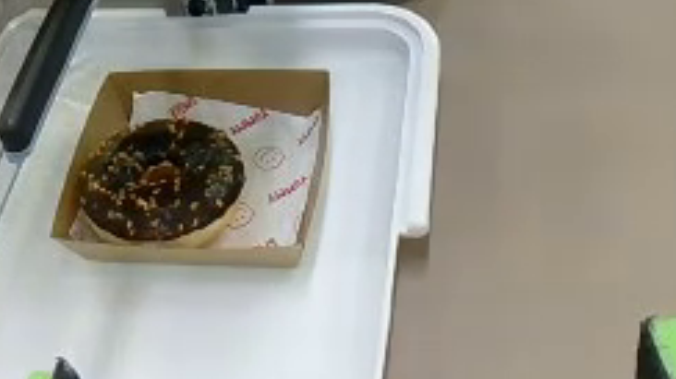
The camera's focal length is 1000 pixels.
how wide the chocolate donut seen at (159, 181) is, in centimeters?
9.7 cm

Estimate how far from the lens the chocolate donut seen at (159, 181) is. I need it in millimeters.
556 mm

